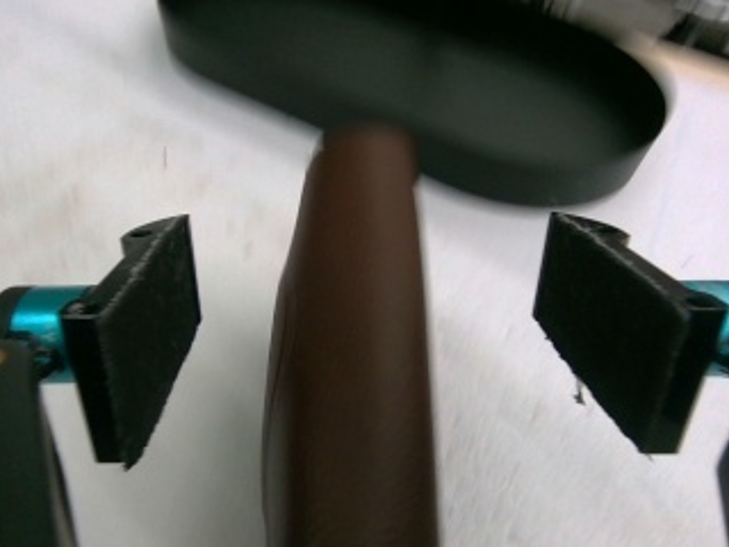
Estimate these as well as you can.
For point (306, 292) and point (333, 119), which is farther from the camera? point (333, 119)
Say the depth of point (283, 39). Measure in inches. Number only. 12.4
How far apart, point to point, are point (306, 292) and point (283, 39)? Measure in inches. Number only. 10.7
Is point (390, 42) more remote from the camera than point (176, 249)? yes
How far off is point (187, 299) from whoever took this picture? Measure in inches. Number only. 4.1
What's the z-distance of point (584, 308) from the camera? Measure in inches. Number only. 3.9
